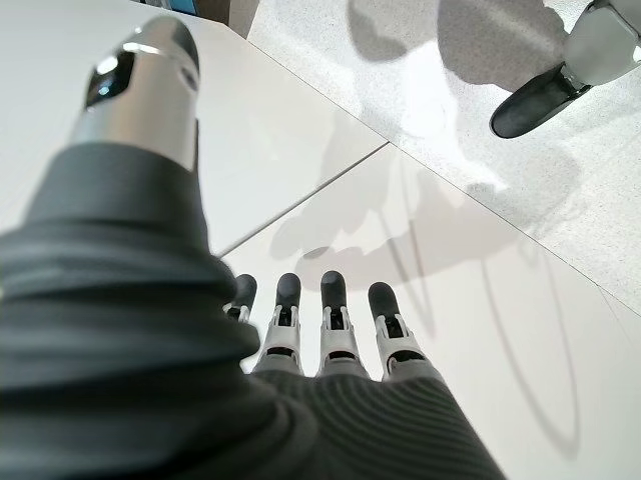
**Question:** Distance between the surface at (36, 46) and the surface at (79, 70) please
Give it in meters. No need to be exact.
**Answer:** around 0.04 meters

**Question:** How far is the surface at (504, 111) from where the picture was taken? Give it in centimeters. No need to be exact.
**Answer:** around 52 centimeters

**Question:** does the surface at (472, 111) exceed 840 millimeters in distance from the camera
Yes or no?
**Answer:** no

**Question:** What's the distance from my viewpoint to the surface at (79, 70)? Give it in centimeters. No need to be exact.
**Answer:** around 26 centimeters

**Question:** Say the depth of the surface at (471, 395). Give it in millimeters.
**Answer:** around 195 millimeters

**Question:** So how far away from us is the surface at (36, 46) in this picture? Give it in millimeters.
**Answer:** around 255 millimeters

